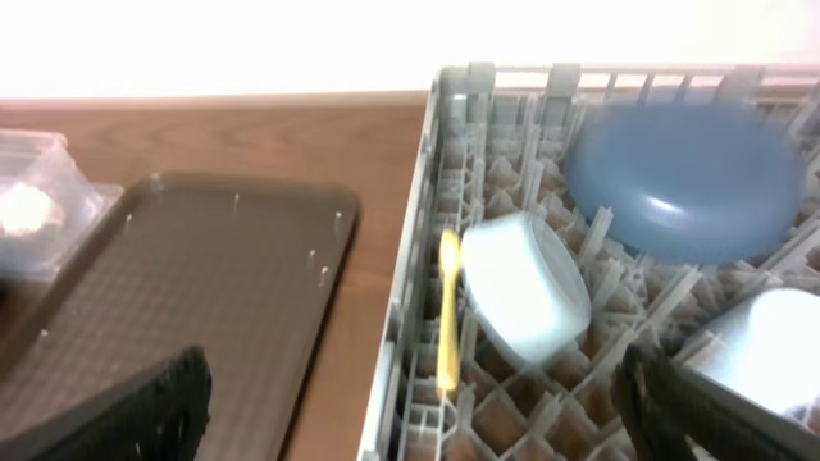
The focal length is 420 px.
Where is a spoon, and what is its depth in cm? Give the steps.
Position in the image: (446, 319)
Endpoints: (447, 399), (451, 230)
Size in the image = √((451 - 447)² + (399 - 230)²) = 169 px
Real size ≈ 15.7 cm
Distance from the camera = focal length · real size / size in the image = 420 · 15.7 / 169 = 39.0 cm
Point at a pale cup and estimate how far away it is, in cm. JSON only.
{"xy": [769, 346], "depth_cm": 25.2}
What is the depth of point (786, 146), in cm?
34.5
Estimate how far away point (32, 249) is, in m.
0.44
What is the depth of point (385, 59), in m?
0.59
